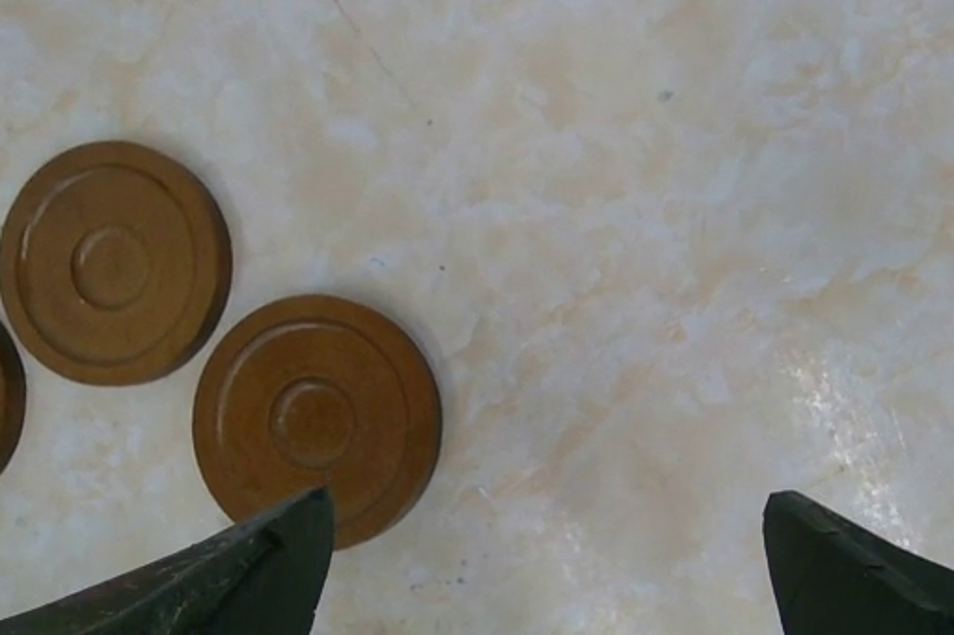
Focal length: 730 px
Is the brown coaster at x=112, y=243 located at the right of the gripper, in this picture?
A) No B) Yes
A) No
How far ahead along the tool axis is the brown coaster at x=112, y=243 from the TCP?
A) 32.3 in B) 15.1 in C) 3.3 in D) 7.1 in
D) 7.1 in
